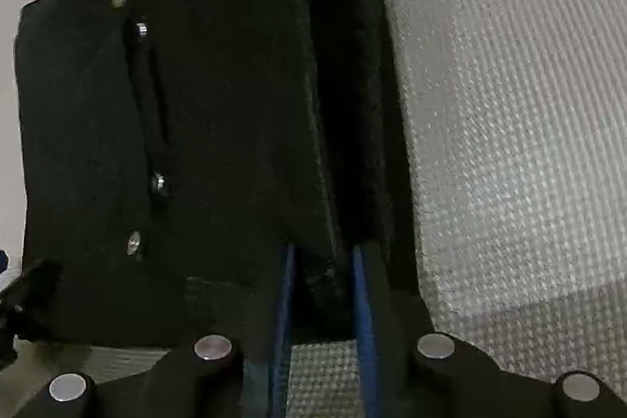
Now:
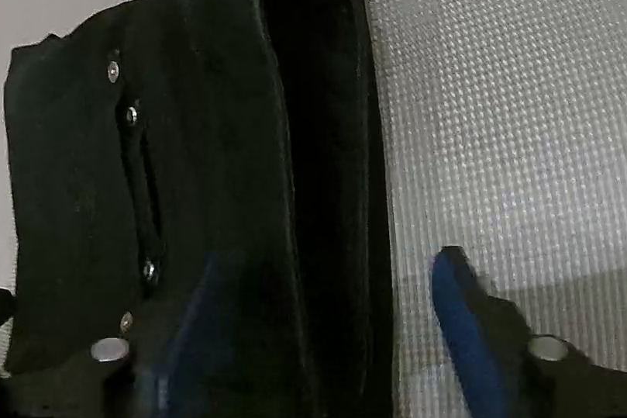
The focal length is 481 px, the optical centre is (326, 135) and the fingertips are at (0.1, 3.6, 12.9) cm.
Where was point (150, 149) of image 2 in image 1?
[160, 65]
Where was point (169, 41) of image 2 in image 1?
out of view
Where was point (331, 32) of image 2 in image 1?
out of view
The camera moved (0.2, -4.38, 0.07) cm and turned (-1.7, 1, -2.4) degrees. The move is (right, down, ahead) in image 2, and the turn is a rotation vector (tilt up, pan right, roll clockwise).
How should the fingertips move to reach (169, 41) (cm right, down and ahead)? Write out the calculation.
Match in image 1: out of view, so can't triangulate
Estimated depth ~ 17.1 cm
Right of the camera ~ -5.9 cm
Down from the camera ~ -3.5 cm
From the fingertips = (right, down, depth) - fingertips = (-5.9, -3.5, 17.1) - (0.1, 3.6, 12.9) = (-6.0, -7.1, 4.2) cm
Between the fingers? no
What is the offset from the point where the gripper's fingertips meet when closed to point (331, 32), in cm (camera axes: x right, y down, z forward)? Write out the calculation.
Match in image 1: out of view, so can't triangulate
Estimated depth ~ 16.9 cm
Right of the camera = (x - centre x) * depth / focal length = (331 - 326) * 16.9 / 481 = 0.2 cm
Down from the camera = (y - centre y) * depth / focal length = (32 - 135) * 16.9 / 481 = -3.6 cm
From the fingertips = (right, down, depth) - fingertips = (0.2, -3.6, 16.9) - (0.1, 3.6, 12.9) = (0.1, -7.2, 4.0) cm
Between the fingers? no
